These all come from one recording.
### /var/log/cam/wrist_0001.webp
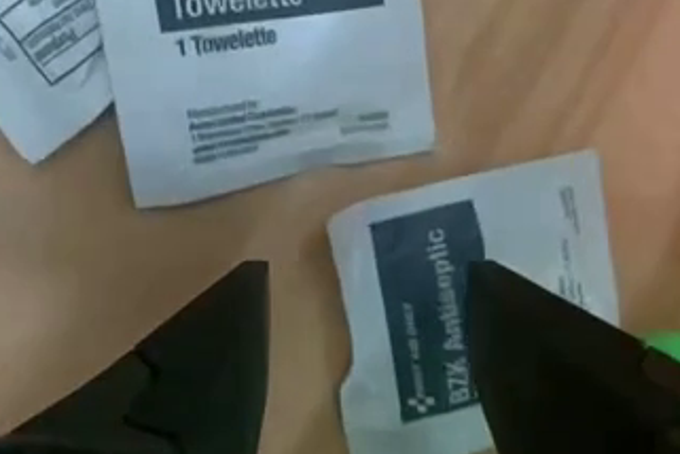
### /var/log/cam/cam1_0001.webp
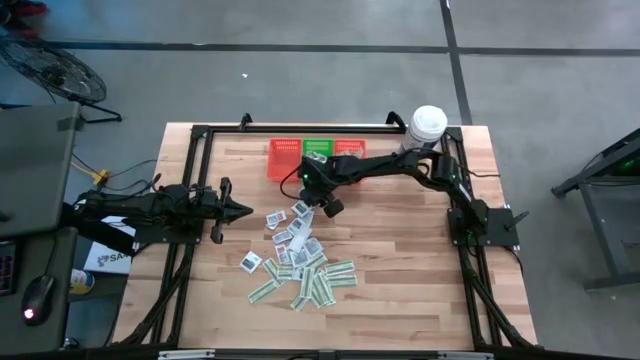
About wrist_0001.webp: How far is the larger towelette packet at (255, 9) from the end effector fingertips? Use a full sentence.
The gap between the jaw tips and the larger towelette packet at (255, 9) is about 4.8 centimeters.
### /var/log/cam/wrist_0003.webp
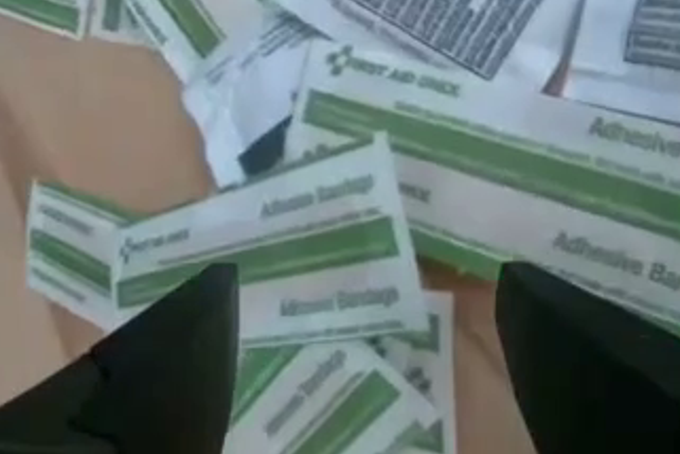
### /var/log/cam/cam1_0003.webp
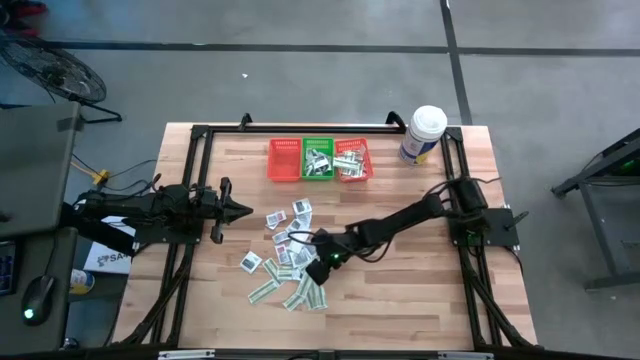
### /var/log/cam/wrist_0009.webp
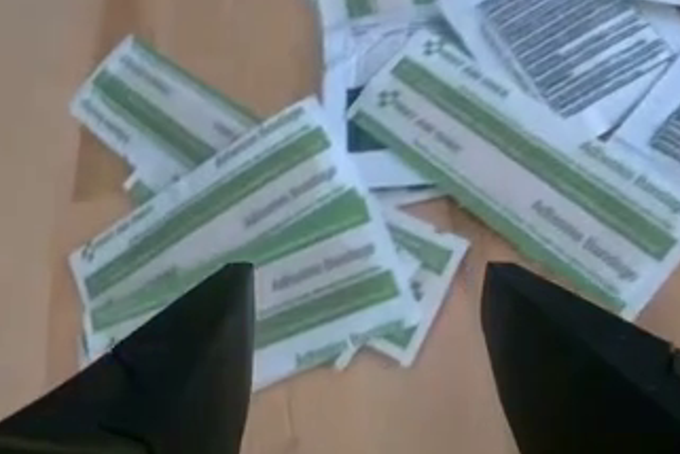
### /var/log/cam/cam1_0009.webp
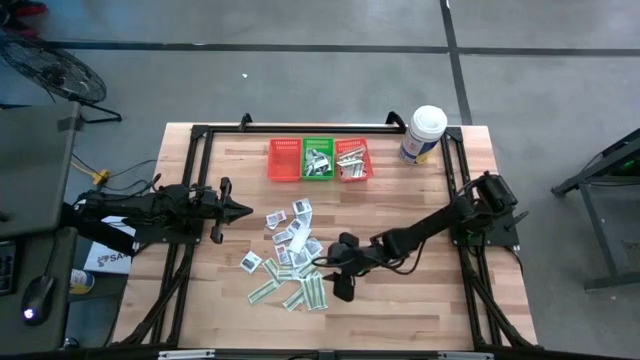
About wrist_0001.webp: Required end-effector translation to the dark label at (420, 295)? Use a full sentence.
For the tool tip to get to the dark label at (420, 295), move it 0.9 centimeters to the right, 0.7 centimeters down and 0.9 centimeters forward.
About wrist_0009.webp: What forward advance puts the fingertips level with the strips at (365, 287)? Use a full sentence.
Only counting the approach direction, the strips at (365, 287) is forward of the fingertip plane by 5.7 centimeters.
